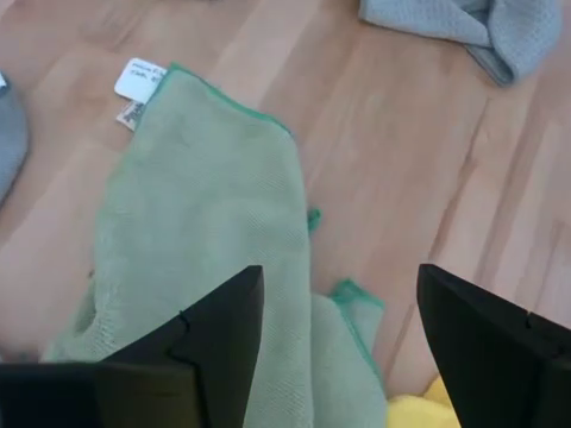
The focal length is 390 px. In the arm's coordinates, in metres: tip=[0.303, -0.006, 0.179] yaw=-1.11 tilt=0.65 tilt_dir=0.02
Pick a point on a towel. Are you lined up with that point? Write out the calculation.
Towel: pixel (202, 214)
Going straight down, the gripper lands at: (246, 299)
Offset right in the picture ~ -0.035 m
Offset up in the picture ~ 0.055 m
Picture right, in the arm's axes = (cos(yaw), sin(yaw)) = (cos(-1.11), sin(-1.11)) = (0.445, -0.896)
Picture up, in the arm's axes = (-sin(yaw), cos(yaw)) = (0.896, 0.445)
Move = offset right * picture right + offset up * picture up = -0.035 * (0.445, -0.896) + 0.055 * (0.896, 0.445) = (0.034, 0.056) m
New position = tip + move = (0.303, -0.006) + (0.034, 0.056) = (0.337, 0.050) m
Distance to move = sqrt(0.034**2 + 0.056**2) = 0.066 m
Lined up (within 0.02 m)? 0.066 >= 0.02, so no
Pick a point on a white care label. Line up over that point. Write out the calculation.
White care label: pixel (142, 75)
Going straight down, the gripper lands at: (246, 299)
Offset right in the picture ~ -0.085 m
Offset up in the picture ~ 0.166 m
Picture right, in the arm's axes = (cos(yaw), sin(yaw)) = (cos(-1.11), sin(-1.11)) = (0.445, -0.896)
Picture up, in the arm's axes = (-sin(yaw), cos(yaw)) = (0.896, 0.445)
Move = offset right * picture right + offset up * picture up = -0.085 * (0.445, -0.896) + 0.166 * (0.896, 0.445) = (0.111, 0.150) m
New position = tip + move = (0.303, -0.006) + (0.111, 0.150) = (0.414, 0.144) m
Distance to move = sqrt(0.111**2 + 0.150**2) = 0.187 m
Lined up already (within 0.02 m)? 0.187 >= 0.02, so no
